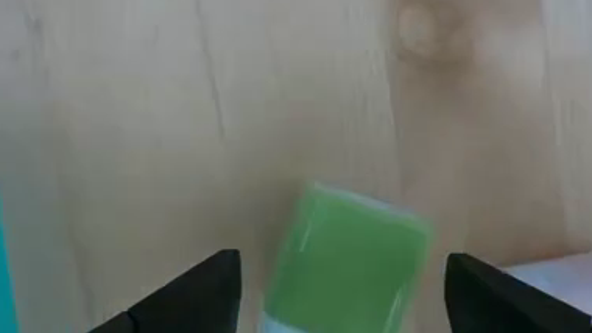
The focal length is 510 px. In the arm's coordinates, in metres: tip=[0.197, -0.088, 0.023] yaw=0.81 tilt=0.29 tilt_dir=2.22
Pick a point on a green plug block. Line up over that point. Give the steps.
Green plug block: at (346, 279)
Where the gripper would land: (333, 260)
Gap right in the picture: about 0.003 m
Gap up in the picture: about -0.004 m
Picture right, in the arm's axes = (cos(yaw), sin(yaw)) = (cos(0.81), sin(0.81)) = (0.689, 0.724)
Picture up, in the arm's axes = (-sin(yaw), cos(yaw)) = (-0.724, 0.689)
Move = gap right * picture right + gap up * picture up = 0.003 * (0.689, 0.724) + (-0.004) * (-0.724, 0.689) = (0.005, -0.001) m
Target = tip + move = (0.197, -0.088) + (0.005, -0.001) = (0.202, -0.089) m
Length of the move = sqrt(0.005^2 + (-0.001)^2) = 0.005 m
Lined up already (within 0.02 m)? 0.005 < 0.02, so yes
